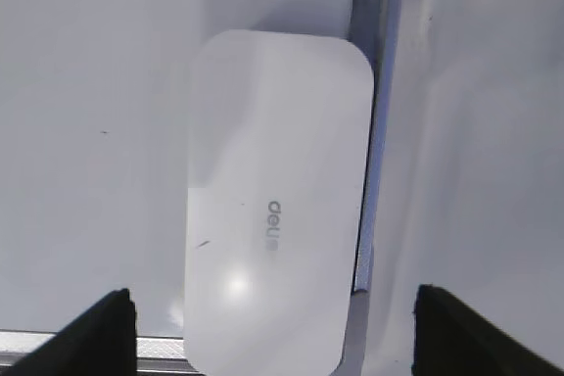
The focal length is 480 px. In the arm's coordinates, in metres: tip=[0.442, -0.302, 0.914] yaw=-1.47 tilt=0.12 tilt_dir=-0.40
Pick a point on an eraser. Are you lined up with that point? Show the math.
Eraser: at (276, 196)
Where the gripper would land: (262, 240)
Offset right in the picture ~ 0.006 m
Offset up in the picture ~ 0.017 m
Picture right, in the arm's axes = (cos(yaw), sin(yaw)) = (cos(-1.47), sin(-1.47)) = (0.101, -0.995)
Picture up, in the arm's axes = (-sin(yaw), cos(yaw)) = (0.995, 0.101)
Move = offset right * picture right + offset up * picture up = 0.006 * (0.101, -0.995) + 0.017 * (0.995, 0.101) = (0.018, -0.004) m
New position = tip + move = (0.442, -0.302) + (0.018, -0.004) = (0.460, -0.306) m
Distance to move = sqrt(0.018**2 + (-0.004)**2) = 0.018 m
Lined up (within 0.02 m)? 0.018 < 0.02, so yes
